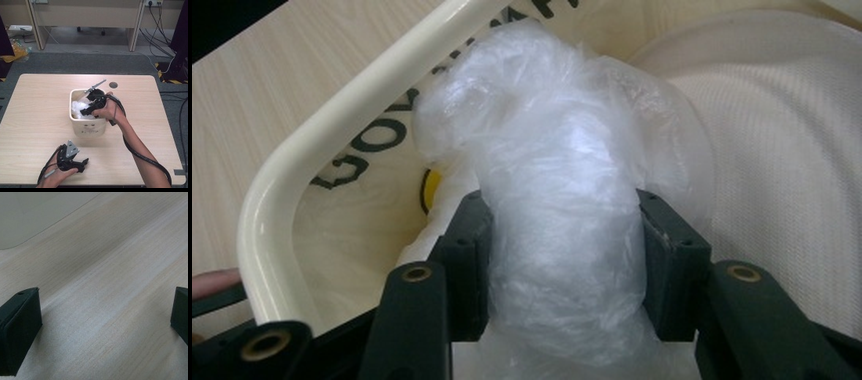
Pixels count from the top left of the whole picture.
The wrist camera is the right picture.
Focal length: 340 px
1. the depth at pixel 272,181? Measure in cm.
Approx. 9.1cm.
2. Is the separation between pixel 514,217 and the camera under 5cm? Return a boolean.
False
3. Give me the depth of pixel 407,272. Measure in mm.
Approx. 68mm.
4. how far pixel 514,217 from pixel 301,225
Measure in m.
Approx. 0.065m.
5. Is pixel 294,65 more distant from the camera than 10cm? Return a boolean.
True
